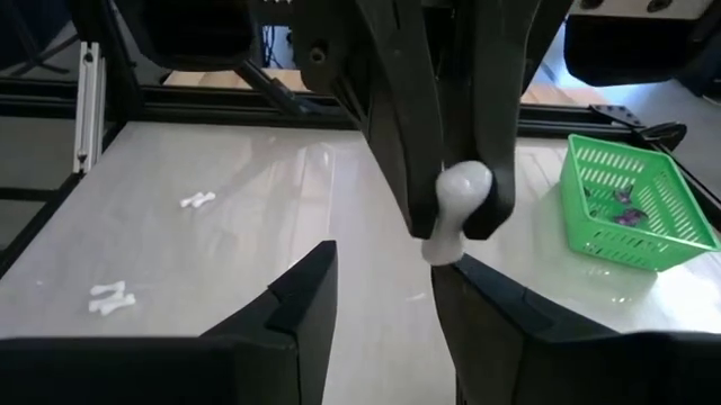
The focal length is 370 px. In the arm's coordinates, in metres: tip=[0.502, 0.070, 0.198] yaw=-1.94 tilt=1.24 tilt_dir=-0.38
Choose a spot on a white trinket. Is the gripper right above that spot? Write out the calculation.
White trinket: at (453, 208)
Spot straight below the gripper: (393, 261)
Error right in the image: about 0.003 m
Error up in the image: about -0.025 m, ignoring height (the point only appears above the landing spot because of the viewpoint)
Image right, in the arm's axes = (cos(yaw), sin(yaw)) = (cos(-1.94), sin(-1.94)) = (-0.361, -0.933)
Image up, in the arm's axes = (-sin(yaw), cos(yaw)) = (0.933, -0.361)
Move = error right * image right + error up * image up = 0.003 * (-0.361, -0.933) + (-0.025) * (0.933, -0.361) = (-0.024, 0.006) m
Target = tip + move = (0.502, 0.070) + (-0.024, 0.006) = (0.478, 0.076) m
Length of the move = sqrt((-0.024)^2 + 0.006^2) = 0.025 m
Lined up (within 0.02 m)? 0.025 >= 0.02, so no
